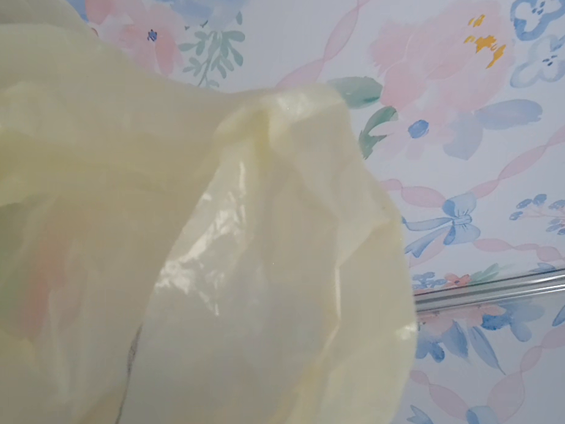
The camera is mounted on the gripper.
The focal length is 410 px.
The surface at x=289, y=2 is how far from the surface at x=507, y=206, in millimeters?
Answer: The 3D distance between the surface at x=507, y=206 and the surface at x=289, y=2 comes to 533 millimeters.
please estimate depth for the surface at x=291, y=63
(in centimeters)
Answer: Along the camera's viewing axis, the surface at x=291, y=63 is 52.9 centimeters out.
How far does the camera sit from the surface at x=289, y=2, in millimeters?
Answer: Looking through the camera, the surface at x=289, y=2 is about 475 millimeters away.
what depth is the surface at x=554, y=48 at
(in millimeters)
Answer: The surface at x=554, y=48 is at a depth of 568 millimeters.
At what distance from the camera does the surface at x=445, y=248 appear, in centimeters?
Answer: The z-distance from the camera to the surface at x=445, y=248 is 87.2 centimeters.
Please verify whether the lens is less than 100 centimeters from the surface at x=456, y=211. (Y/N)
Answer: Y
